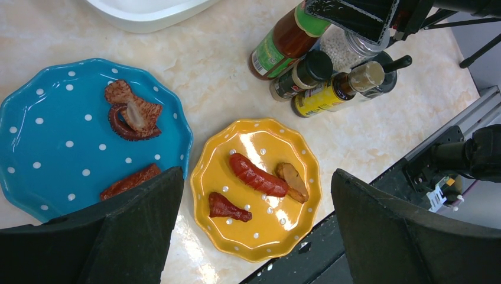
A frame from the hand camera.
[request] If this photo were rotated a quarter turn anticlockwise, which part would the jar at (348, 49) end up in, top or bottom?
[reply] top
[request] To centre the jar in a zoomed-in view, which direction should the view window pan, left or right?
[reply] right
